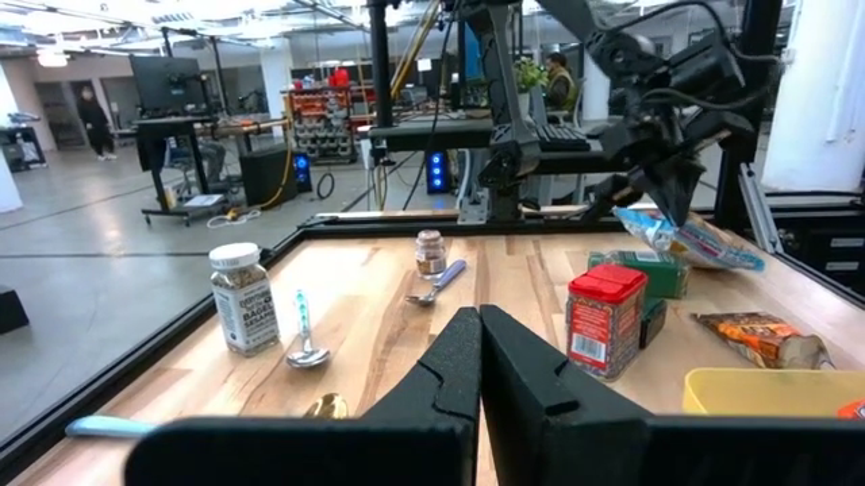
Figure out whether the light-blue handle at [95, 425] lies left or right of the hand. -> Confirmed: left.
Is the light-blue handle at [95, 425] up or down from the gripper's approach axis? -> It's down.
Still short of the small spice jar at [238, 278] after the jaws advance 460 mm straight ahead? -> no
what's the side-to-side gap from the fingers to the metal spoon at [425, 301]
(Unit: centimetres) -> It's 2.5 cm to the left.
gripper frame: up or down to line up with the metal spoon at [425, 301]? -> You'd move down.
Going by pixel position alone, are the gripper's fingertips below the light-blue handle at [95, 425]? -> No.
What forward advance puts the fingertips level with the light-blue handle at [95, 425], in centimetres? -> Around 17.7 cm forward.
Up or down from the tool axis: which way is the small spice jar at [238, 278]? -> Go down.
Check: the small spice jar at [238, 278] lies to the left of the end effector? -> yes
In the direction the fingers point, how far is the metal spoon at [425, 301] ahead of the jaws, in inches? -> 14.6 in ahead.
